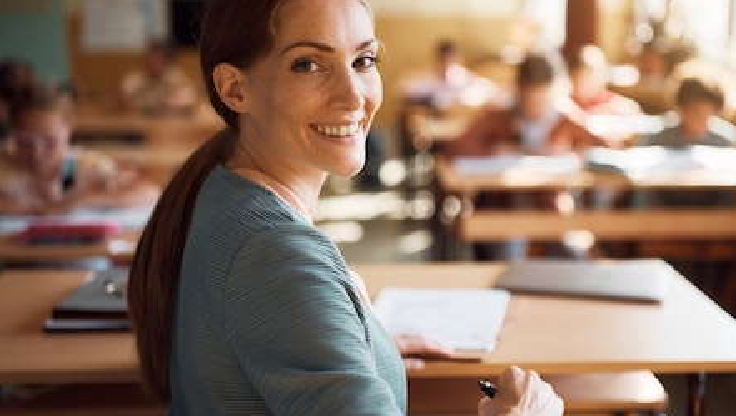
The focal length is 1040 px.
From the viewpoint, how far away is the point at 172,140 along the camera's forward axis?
5.50 meters

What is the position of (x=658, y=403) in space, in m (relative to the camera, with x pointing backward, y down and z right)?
(-1.90, 0.36, 0.54)

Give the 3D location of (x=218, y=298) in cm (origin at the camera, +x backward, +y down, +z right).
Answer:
(-113, 10, -16)

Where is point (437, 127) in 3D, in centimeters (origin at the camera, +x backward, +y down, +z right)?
(-570, -44, 38)

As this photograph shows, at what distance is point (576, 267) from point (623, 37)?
7.42 m

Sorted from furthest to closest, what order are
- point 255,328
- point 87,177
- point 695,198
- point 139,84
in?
1. point 139,84
2. point 695,198
3. point 87,177
4. point 255,328

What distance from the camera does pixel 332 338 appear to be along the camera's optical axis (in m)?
1.03

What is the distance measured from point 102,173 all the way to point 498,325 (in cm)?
202

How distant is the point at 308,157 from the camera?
4.09 feet

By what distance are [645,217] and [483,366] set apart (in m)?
2.03

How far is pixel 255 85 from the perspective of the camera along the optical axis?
1237mm

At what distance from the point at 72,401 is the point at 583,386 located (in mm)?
965

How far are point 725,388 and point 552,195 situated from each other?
99 cm

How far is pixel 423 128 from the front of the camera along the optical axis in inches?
227

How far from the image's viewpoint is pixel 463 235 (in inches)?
135

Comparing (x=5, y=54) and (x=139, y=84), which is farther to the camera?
(x=5, y=54)

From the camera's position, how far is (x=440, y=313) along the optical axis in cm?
185

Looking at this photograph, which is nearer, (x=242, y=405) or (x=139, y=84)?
(x=242, y=405)

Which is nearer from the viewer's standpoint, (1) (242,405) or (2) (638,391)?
(1) (242,405)

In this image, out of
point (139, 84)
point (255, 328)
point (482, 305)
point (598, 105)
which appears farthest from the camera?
point (139, 84)

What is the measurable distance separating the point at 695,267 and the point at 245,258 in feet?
14.0

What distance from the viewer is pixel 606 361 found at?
5.32ft

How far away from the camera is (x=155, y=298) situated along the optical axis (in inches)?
53.2
